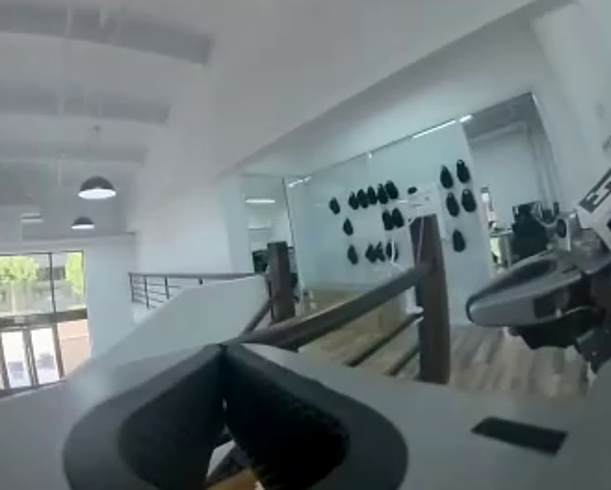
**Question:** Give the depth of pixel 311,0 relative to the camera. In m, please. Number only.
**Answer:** 1.858

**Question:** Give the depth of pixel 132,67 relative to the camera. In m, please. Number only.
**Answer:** 2.649

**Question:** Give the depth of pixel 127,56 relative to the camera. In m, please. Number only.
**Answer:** 2.417

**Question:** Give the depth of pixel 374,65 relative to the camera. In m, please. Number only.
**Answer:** 1.691

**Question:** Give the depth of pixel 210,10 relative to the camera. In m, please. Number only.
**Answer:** 2.210

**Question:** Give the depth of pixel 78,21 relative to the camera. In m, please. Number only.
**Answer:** 1.661

